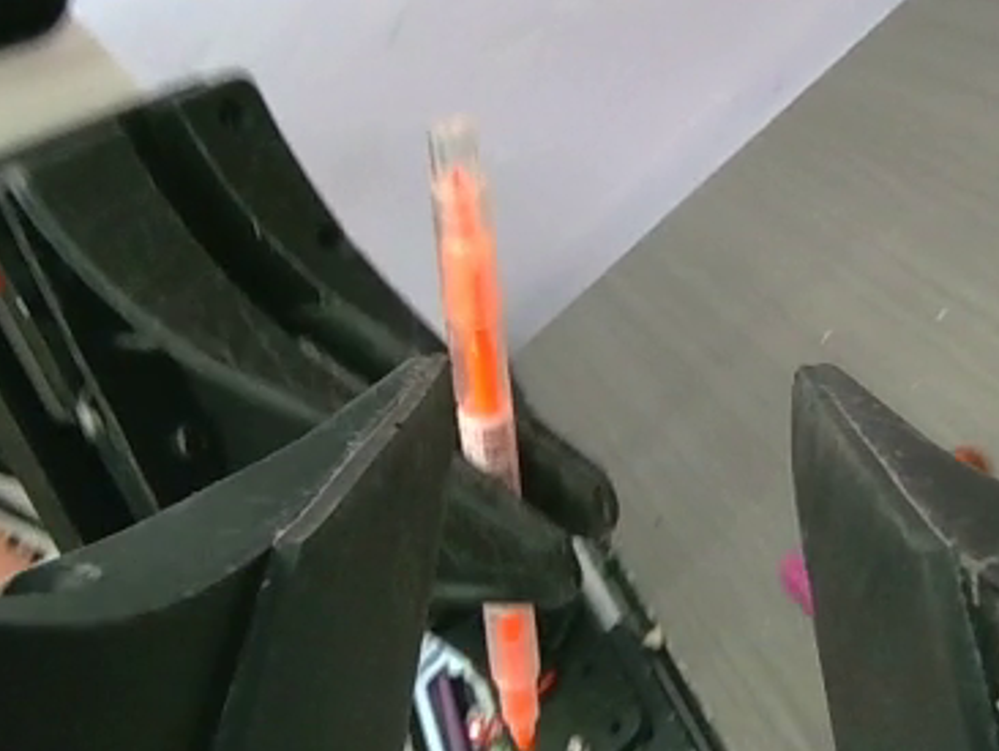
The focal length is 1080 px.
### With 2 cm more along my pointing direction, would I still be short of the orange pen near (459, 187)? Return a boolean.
true

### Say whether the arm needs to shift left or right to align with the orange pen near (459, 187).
left

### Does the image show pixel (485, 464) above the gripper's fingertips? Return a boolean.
false

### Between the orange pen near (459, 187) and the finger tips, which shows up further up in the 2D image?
the orange pen near (459, 187)

